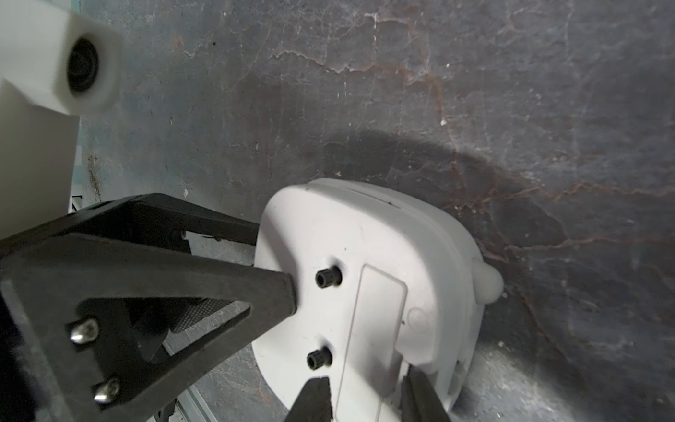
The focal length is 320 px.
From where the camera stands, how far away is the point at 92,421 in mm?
108

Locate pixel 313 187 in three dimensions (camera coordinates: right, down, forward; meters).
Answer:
(-0.008, -0.008, 0.124)

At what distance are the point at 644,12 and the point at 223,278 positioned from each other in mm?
151

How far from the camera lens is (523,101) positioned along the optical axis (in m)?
0.10

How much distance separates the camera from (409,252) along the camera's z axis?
0.305 feet

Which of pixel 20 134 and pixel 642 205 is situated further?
pixel 20 134

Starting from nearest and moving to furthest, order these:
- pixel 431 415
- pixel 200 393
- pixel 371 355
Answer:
pixel 431 415 < pixel 371 355 < pixel 200 393

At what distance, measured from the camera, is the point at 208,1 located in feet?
0.77

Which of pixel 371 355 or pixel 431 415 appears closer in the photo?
pixel 431 415

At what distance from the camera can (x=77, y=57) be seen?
0.12 m

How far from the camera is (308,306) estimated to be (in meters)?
0.12

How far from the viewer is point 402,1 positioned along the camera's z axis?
13.3cm

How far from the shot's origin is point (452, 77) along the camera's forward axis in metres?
0.12

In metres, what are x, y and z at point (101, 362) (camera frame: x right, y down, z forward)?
(-0.076, 0.046, 0.112)

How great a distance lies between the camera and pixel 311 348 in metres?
0.12

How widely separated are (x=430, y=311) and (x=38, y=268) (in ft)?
0.37

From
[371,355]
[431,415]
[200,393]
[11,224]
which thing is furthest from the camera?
[200,393]

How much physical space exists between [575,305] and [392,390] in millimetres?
64

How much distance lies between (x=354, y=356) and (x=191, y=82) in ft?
0.77

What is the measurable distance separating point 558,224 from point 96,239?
0.489ft

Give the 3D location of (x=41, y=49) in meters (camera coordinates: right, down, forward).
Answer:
(-0.091, -0.047, 0.110)

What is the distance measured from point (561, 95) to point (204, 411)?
1.090 feet
